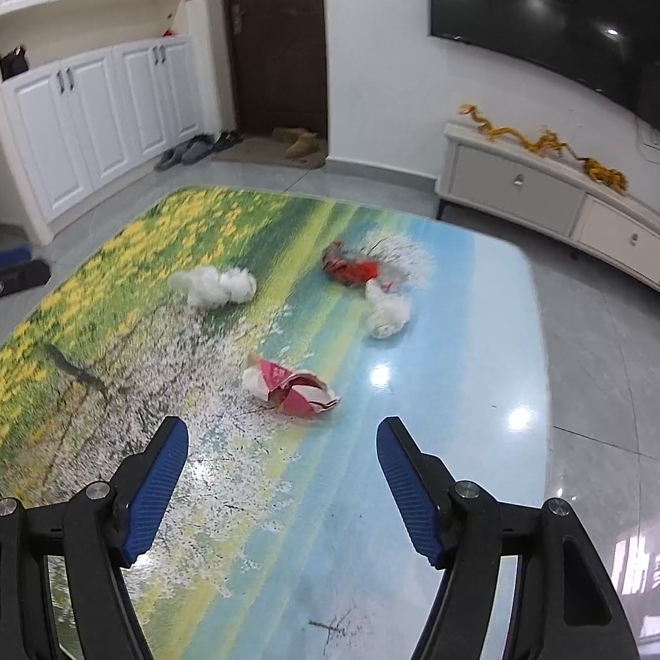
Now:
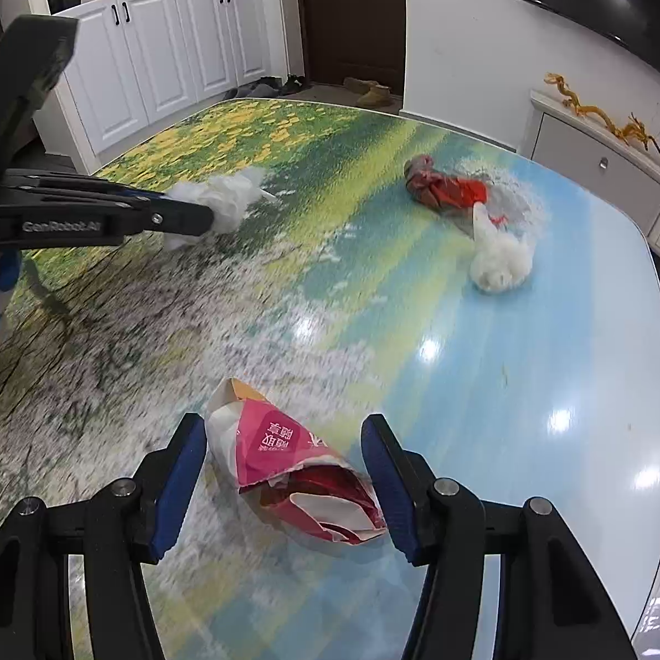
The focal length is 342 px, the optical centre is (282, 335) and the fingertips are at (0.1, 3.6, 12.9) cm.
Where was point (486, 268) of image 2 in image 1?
[375, 324]
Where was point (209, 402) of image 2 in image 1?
[220, 428]
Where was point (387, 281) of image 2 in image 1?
[313, 342]
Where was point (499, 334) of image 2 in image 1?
[388, 366]
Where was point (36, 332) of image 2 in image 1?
[79, 399]
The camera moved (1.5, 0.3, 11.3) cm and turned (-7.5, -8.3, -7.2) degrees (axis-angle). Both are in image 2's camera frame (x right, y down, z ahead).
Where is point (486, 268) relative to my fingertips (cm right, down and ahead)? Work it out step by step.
Same point in image 1: (375, 324)
Lens distortion: too large to triangulate
Depth by eye: about 15.7 cm
Right of the camera: about 10.9 cm
Down from the camera: about -3.6 cm
Offset = (right, down, depth) - fingertips = (10.9, -3.6, 15.7) - (0.1, 3.6, 12.9) = (10.8, -7.2, 2.8) cm
Is that point where the fingertips would close? no
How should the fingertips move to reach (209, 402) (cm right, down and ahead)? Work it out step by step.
Same point in image 1: (220, 428)
Lens distortion: small
Without the rotation = (220, 428) rotated by (7.5, 8.3, 7.2) degrees = (263, 375)
Parallax in x = 263 - 209 = 54 px
Pixels from centre = 263 - 282 = -19 px
Depth = (focal length * move right - pixels from centre * move ahead) / parallax = (342 * 1.5 - (-19) * 11.3) / 54 = (513 - (-214.7)) / 54 = 727.7 / 54 = 13.5 cm
Right of the camera = (x - centre x) * depth / focal length = (209 - 282) * 13.5 / 342 = -2.9 cm
Down from the camera = (y - centre y) * depth / focal length = (402 - 335) * 13.5 / 342 = 2.6 cm
Offset = (right, down, depth) - fingertips = (-2.9, 2.6, 13.5) - (0.1, 3.6, 12.9) = (-3.0, -1.0, 0.6) cm
Is that point where the fingertips would close? maybe
